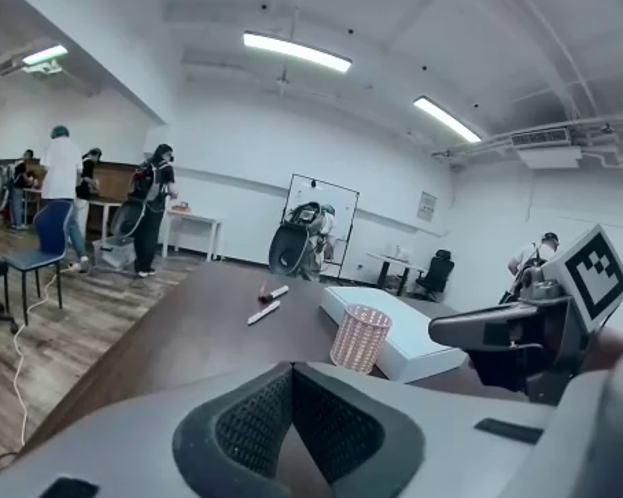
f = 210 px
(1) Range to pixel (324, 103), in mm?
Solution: Somewhere near 3209 millimetres.
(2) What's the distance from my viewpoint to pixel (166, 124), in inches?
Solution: The depth is 103.1 inches.
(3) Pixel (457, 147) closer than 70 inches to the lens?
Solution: nope
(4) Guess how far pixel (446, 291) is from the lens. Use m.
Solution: That's 3.760 metres.
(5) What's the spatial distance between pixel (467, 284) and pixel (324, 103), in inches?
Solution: Straight line: 161.5 inches.
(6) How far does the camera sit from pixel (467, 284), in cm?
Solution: It's about 338.2 centimetres away.
